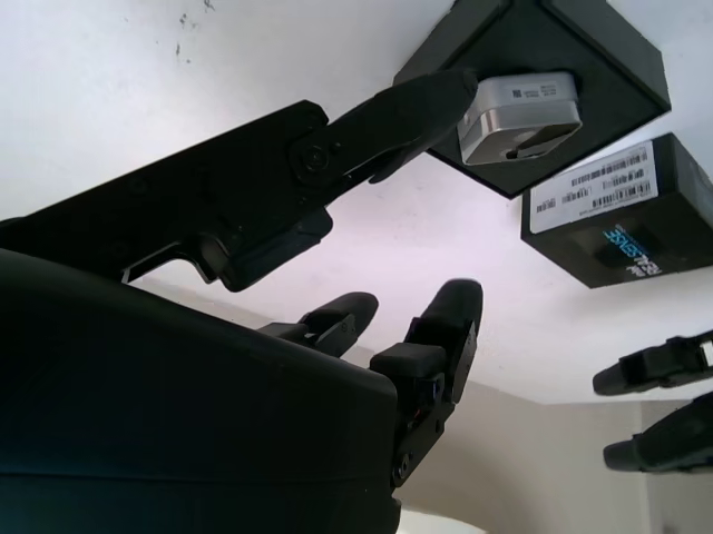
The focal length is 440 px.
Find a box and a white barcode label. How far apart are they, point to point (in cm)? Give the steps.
Box: at (627, 217), depth ~ 24.3 cm
White barcode label: at (607, 184), depth ~ 24.8 cm
Offset in the image plane ~ 2.1 cm
Depth offset = 24.8 - 24.3 = 0.5 cm
Distance = sqrt(offset in the image plane**2 + depth offset**2) = sqrt(2.1**2 + 0.5**2) = 2.2 cm
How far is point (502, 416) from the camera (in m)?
1.08
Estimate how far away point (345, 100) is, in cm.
24.6
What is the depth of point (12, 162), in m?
0.36
